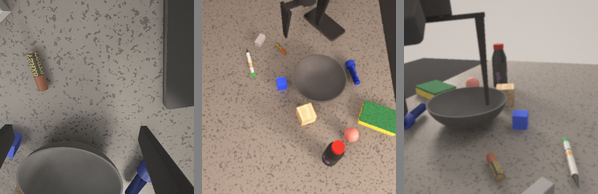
How far back from the lens is the bolt near column 139, row 179?
[1] 6.0 inches
[2] 10.6 inches
[2]
Which is nearer to us in this shot, the phone near column 188, row 53 or the bowl near column 68, row 171?
[1] the phone
[2] the bowl
[1]
Range to point column 155, row 109?
[1] 9.1 inches
[2] 1.0 inches
[3] 2.1 inches
[4] 4.4 inches
[1]
Which is the more distant of point column 48, row 136 and point column 180, row 77?
[1] point column 180, row 77
[2] point column 48, row 136
[2]
Work out which of point column 171, row 138 and point column 158, row 5 is closer to the camera.
[1] point column 158, row 5
[2] point column 171, row 138
[1]
